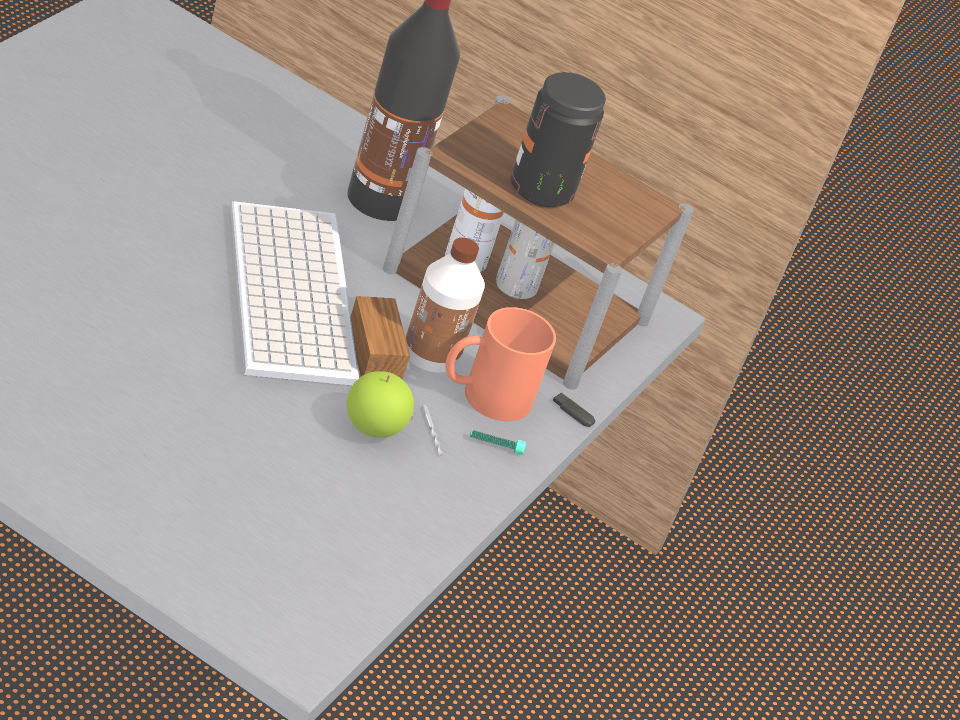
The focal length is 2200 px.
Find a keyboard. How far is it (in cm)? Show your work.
Location: (292, 295)
Endpoints: (238, 297), (346, 288)
Span in pixels = √((346 − 238)² + (297 − 288)²) = 108 px
Physical span ≈ 13.4 cm
Distance = focal length × physical span ÷ span in pixels = 2200 × 13.4 ÷ 108 = 273.0 cm
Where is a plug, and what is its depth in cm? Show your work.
Location: (574, 410)
Endpoints: (555, 396), (592, 424)
Span in pixels = √((592 − 555)² + (424 − 396)²) = 46 px
Physical span ≈ 5.6 cm
Distance = focal length × physical span ÷ span in pixels = 2200 × 5.6 ÷ 46 = 267.8 cm
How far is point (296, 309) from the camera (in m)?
2.551
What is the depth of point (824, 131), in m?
2.849
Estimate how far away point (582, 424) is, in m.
2.545
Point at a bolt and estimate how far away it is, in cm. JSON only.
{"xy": [500, 441], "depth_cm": 247.5}
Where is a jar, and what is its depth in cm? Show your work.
Location: (558, 139)
Endpoints: (537, 204), (580, 75)
Span in pixels = √((580 − 537)² + (204 − 75)²) = 136 px
Physical span ≈ 15.5 cm
Distance = focal length × physical span ÷ span in pixels = 2200 × 15.5 ÷ 136 = 250.7 cm
